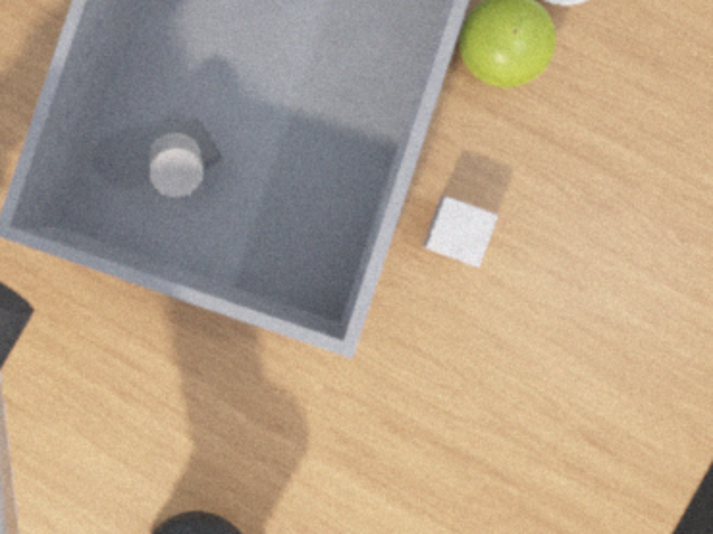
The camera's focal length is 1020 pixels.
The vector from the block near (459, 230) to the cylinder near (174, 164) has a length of 25.8 cm.
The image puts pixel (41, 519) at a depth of 96.3 cm.
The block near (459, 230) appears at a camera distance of 91.7 cm.
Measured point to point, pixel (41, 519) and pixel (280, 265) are 33.1 cm apart.
